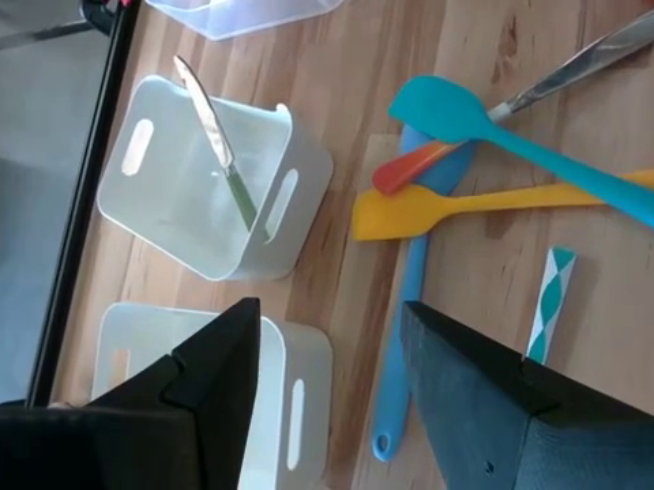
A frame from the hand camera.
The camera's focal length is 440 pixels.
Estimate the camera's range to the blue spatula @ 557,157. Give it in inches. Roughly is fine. about 11 in
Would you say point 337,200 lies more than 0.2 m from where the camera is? yes
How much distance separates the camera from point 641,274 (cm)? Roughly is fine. about 27 cm
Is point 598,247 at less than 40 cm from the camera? yes
